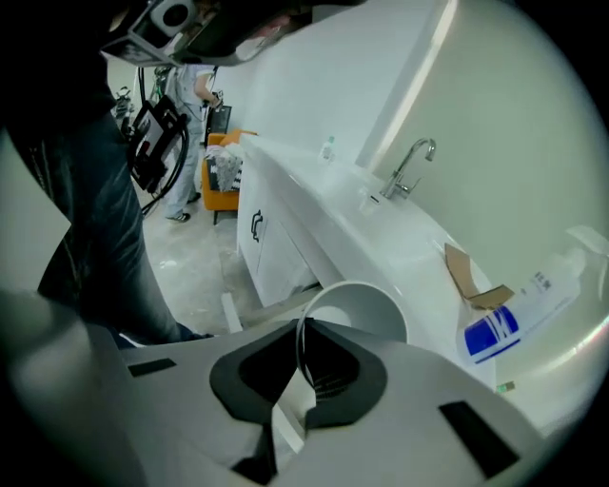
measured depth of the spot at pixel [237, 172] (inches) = 36.2
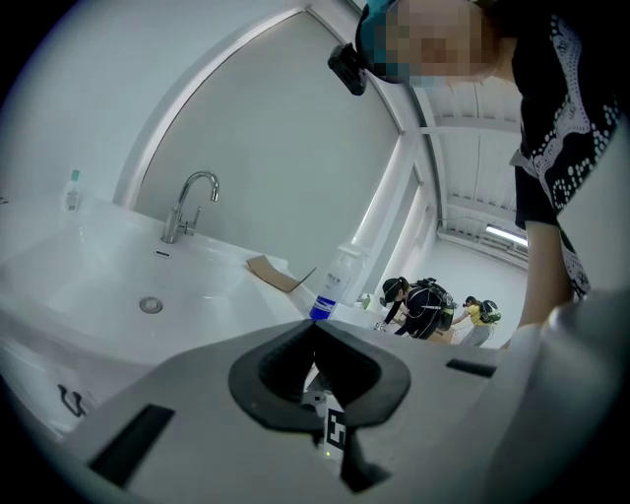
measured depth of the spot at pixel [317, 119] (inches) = 30.4
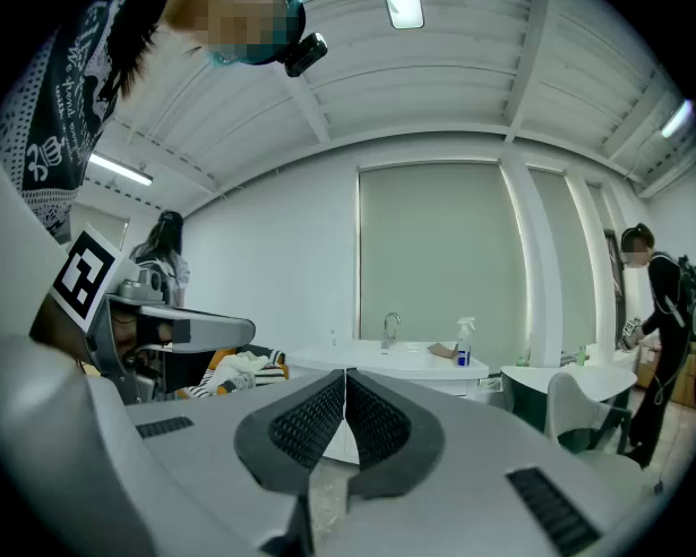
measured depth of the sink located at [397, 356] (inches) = 39.7
